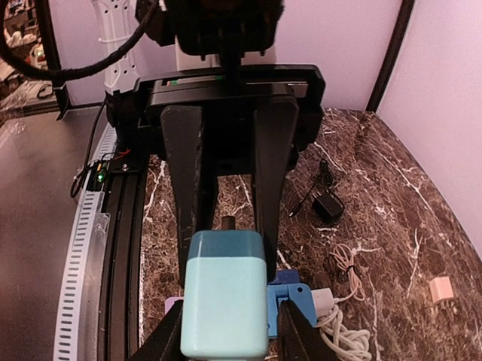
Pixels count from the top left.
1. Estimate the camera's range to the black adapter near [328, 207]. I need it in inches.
17.2 inches
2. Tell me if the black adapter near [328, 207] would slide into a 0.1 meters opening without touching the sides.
Yes
